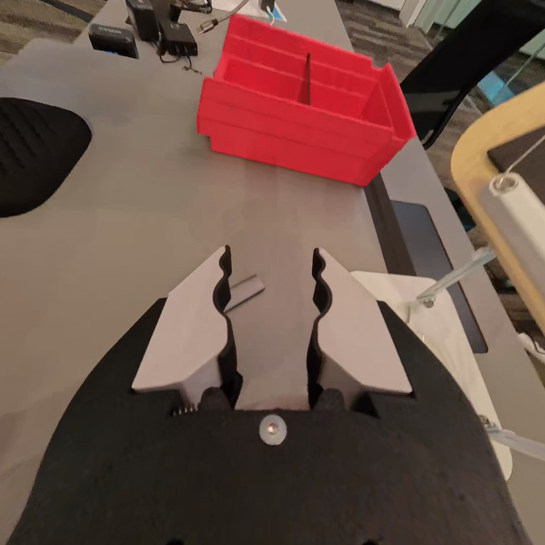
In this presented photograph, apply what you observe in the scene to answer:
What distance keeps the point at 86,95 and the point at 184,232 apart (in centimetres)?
29.8

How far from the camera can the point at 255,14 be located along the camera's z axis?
78.3cm

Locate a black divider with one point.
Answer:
[305, 81]

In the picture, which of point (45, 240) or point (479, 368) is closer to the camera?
point (45, 240)

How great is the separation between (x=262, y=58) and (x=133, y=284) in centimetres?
44.1

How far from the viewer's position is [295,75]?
42.1 centimetres

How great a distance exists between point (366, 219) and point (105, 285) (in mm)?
362

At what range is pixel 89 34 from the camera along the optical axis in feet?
1.414

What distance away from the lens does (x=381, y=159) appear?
0.344 meters

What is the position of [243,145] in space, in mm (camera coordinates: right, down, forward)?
(-43, -191, 344)

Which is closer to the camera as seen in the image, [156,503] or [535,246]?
[156,503]

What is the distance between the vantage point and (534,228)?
12.9 cm

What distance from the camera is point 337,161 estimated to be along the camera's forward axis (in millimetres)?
353

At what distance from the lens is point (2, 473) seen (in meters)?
0.165

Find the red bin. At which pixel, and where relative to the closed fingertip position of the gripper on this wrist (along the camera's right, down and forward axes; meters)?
(289,138), offset (0.023, -0.176, 0.173)

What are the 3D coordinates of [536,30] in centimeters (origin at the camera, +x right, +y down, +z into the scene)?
(88.8, -81.4, 76.9)

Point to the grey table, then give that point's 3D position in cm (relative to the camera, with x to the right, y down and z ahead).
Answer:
(147, 206), at (-15.9, -8.4, 29.1)

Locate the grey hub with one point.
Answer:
(246, 290)

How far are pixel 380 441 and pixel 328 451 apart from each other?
11mm

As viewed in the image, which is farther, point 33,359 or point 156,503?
point 33,359

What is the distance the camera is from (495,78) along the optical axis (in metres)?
3.051
